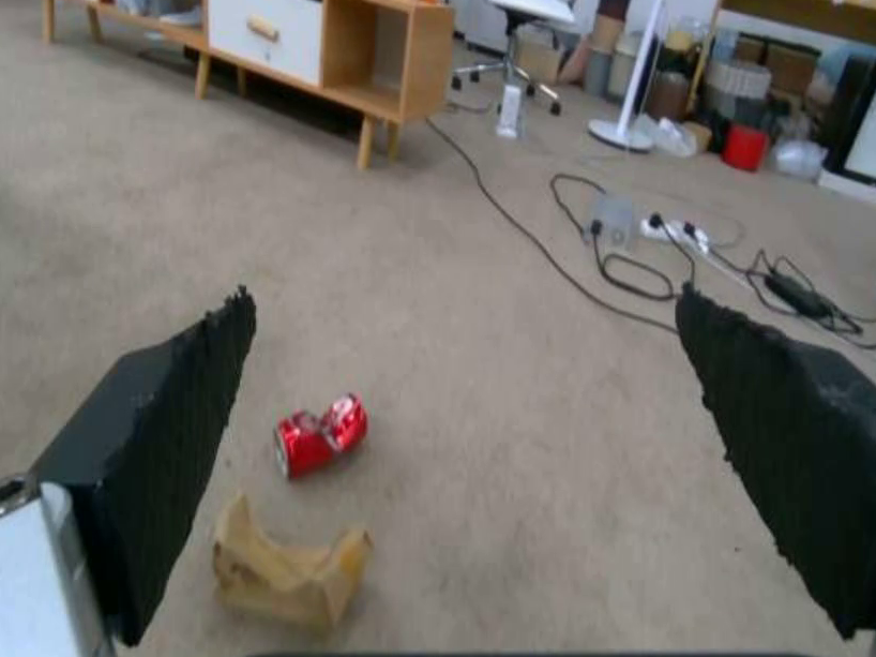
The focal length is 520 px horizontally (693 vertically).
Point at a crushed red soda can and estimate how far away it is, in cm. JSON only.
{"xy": [320, 433], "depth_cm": 68.8}
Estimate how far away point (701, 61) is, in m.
2.978
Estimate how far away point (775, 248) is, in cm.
181.6
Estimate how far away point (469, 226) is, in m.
1.428
